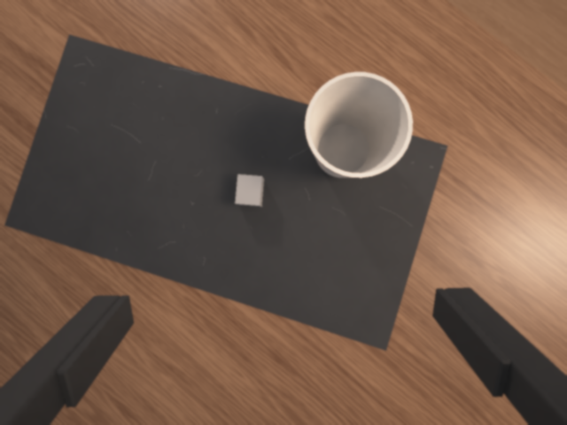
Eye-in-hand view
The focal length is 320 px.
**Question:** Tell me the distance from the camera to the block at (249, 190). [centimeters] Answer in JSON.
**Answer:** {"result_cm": 30.8}

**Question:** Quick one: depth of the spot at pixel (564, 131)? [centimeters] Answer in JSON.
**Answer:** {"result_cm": 31.8}

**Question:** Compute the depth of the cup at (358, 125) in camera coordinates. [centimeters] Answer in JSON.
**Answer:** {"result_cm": 31.5}

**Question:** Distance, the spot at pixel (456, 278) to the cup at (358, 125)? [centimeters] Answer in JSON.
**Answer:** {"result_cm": 17.7}

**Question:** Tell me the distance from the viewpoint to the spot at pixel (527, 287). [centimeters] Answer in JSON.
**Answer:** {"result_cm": 31.3}

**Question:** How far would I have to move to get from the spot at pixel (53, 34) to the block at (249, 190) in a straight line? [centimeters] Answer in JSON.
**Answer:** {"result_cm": 27.0}

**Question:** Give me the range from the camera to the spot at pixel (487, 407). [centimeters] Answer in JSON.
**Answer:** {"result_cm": 31.0}

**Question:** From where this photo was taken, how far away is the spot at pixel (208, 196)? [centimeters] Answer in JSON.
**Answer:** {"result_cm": 32.8}

